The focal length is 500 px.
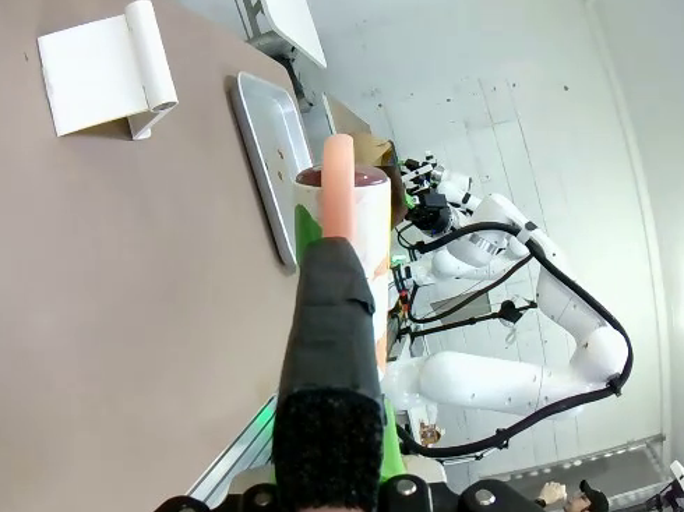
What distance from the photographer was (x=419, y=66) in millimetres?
3854

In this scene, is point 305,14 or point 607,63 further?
point 607,63

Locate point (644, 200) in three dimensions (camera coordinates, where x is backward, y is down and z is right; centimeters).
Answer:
(-344.5, -48.4, 235.0)

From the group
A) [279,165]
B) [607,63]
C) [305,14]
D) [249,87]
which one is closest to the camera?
[249,87]

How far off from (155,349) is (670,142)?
339.6cm

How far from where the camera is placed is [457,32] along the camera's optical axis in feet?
12.18

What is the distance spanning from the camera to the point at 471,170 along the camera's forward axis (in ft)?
12.87

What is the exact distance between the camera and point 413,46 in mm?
3824

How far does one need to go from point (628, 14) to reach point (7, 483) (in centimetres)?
378.7

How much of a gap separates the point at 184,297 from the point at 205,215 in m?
0.14

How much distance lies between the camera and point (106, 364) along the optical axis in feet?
1.26

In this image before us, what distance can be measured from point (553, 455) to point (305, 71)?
402.2cm

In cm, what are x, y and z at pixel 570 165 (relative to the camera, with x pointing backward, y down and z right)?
(-366.1, -73.9, 178.8)

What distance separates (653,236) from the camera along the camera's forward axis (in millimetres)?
3403

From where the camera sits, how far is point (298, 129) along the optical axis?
1.09 metres

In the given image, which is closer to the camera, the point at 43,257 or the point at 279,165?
the point at 43,257

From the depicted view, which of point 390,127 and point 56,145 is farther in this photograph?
point 390,127

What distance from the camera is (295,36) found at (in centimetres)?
146.5

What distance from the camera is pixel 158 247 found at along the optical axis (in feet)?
1.65

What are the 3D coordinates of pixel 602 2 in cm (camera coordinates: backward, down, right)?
(-308.4, -191.9, 193.1)

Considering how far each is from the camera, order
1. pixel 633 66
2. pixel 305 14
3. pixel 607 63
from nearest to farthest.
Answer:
1. pixel 305 14
2. pixel 633 66
3. pixel 607 63

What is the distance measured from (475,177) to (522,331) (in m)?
1.33

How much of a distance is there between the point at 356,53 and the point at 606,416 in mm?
3759
